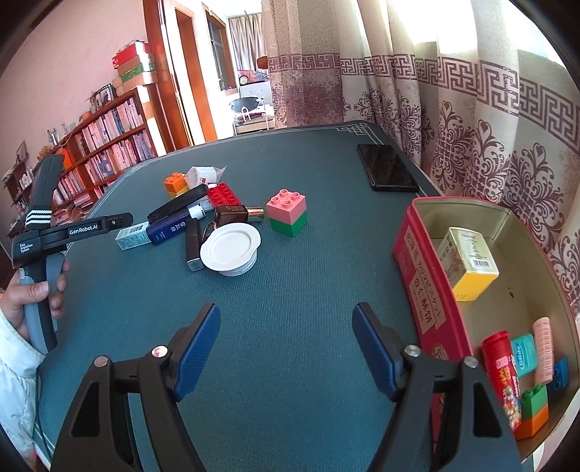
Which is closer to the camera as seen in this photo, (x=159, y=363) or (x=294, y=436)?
(x=159, y=363)

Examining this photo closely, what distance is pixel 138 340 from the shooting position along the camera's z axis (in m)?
0.183

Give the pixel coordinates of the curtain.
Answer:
(471, 109)

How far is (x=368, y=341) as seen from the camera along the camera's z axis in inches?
3.43

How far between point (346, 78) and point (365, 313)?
597mm

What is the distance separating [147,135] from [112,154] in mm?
380

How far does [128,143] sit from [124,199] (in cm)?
114.3

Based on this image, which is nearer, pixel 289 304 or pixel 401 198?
pixel 289 304

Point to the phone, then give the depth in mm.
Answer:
(386, 168), 329 mm

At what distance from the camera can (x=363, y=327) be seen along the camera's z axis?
3.73 inches

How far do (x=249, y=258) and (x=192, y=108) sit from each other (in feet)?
5.388

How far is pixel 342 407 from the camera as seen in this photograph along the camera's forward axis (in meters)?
0.129

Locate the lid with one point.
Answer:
[230,249]

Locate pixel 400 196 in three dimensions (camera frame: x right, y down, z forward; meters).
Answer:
(0.164, -0.074, 0.285)

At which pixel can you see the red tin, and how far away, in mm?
[417, 269], 159 mm

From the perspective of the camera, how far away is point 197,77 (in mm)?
1700

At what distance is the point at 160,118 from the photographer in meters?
1.124

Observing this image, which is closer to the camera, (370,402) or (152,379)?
(152,379)

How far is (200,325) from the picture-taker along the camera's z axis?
0.091 meters

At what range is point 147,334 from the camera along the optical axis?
0.615 feet

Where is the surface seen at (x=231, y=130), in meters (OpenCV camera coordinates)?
(-0.825, -1.787, 2.973)
